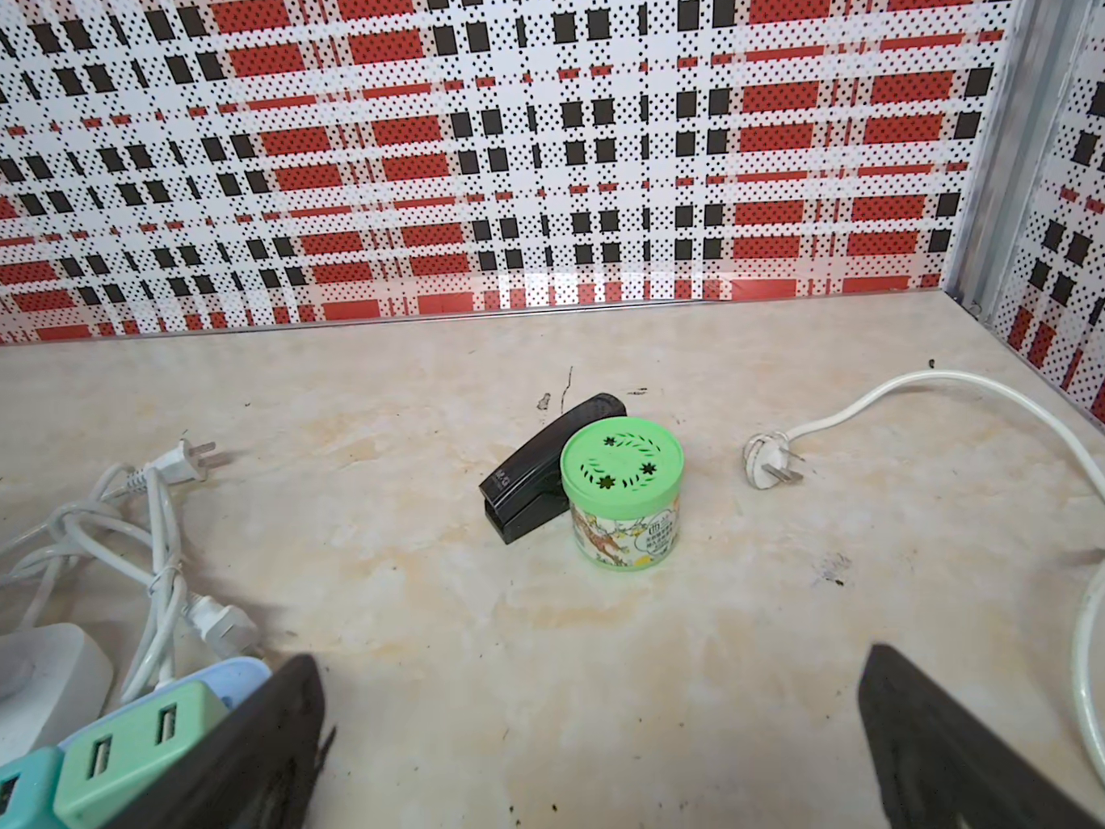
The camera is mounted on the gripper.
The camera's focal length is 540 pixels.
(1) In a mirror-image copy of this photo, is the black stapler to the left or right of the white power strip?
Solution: left
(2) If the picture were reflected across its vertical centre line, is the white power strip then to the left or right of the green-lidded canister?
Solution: right
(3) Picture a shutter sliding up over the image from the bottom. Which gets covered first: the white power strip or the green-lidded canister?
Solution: the white power strip
